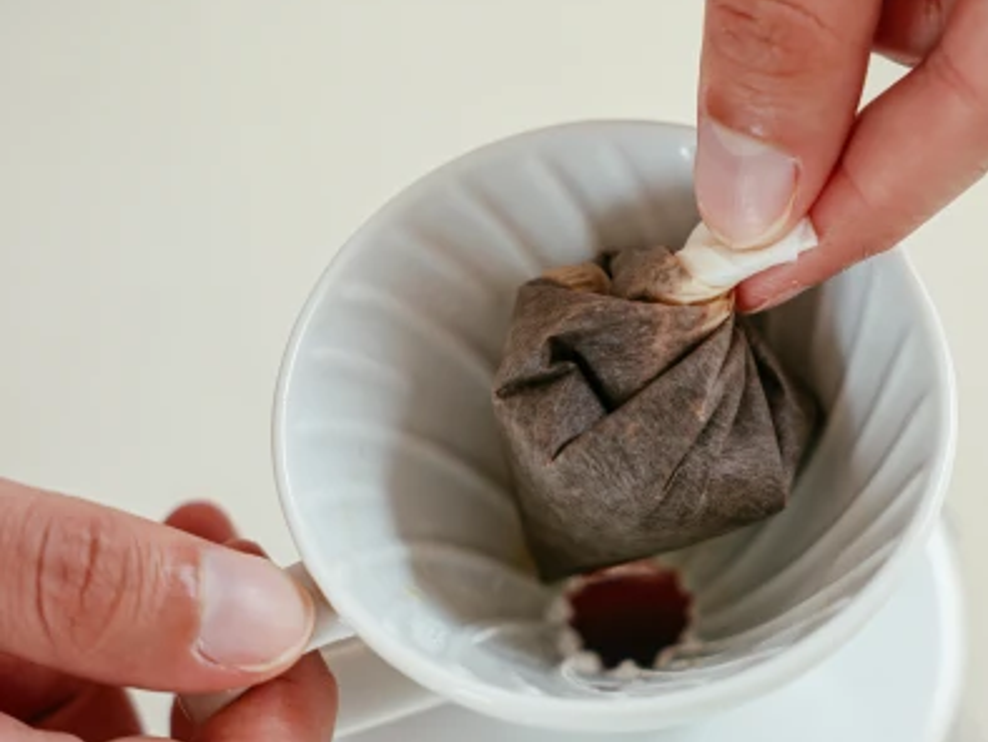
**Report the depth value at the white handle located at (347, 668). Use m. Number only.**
0.380

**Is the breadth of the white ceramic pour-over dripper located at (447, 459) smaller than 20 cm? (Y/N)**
Y

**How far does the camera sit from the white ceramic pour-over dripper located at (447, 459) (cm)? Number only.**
39.9

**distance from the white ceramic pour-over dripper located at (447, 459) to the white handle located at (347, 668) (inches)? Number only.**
1.7

